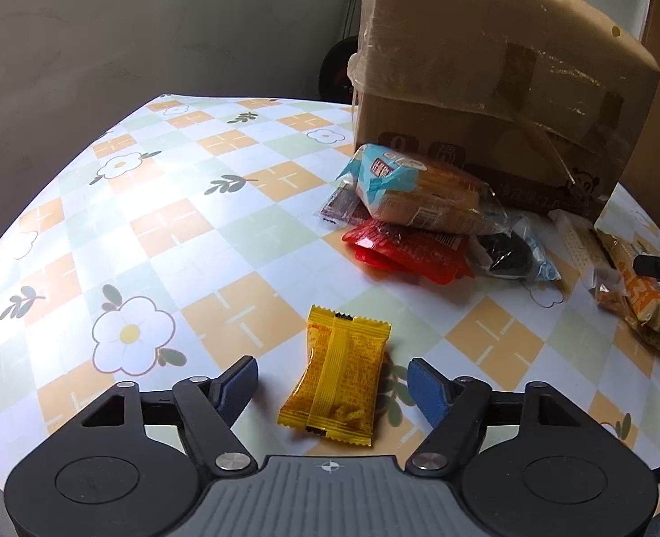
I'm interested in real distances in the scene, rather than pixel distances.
A straight line from point 378,333 to point 132,123 would be 45 cm long.
In camera coordinates, point 132,123 has a depth of 39 cm.
In camera coordinates, point 378,333 has a depth of 18 cm.
